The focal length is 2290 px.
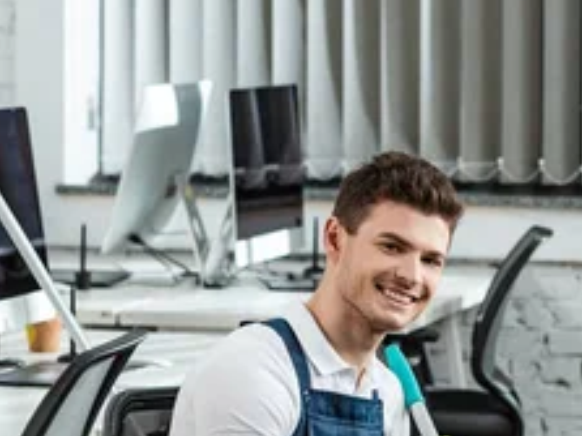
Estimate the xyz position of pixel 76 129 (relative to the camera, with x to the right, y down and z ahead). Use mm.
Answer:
(-591, -245, 6377)

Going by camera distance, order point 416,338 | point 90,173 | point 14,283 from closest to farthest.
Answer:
point 14,283 < point 416,338 < point 90,173

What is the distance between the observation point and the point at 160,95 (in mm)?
5540

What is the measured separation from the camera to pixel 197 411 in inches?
106

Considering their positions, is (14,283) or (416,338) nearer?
(14,283)

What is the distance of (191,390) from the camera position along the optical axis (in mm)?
2726

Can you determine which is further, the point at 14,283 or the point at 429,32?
the point at 429,32

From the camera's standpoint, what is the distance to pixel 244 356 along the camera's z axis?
2.71 metres

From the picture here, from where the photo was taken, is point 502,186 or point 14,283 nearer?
point 14,283

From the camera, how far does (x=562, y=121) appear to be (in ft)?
19.6

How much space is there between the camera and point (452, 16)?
6.07m

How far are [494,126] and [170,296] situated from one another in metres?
1.14

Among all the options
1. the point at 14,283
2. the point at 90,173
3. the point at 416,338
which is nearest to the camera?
the point at 14,283

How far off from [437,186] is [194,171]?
3.64m

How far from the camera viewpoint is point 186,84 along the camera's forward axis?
19.0 feet

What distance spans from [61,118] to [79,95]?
117 millimetres

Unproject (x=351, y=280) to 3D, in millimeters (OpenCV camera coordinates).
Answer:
(72, 76, 2763)

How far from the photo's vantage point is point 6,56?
251 inches

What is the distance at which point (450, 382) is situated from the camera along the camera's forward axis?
5.72m

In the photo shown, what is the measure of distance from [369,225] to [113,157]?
12.1 ft

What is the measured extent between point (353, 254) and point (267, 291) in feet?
9.10

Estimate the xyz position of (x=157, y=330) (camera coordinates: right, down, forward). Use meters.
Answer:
(-0.29, 0.25, 5.03)

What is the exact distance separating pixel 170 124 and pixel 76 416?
7.80ft
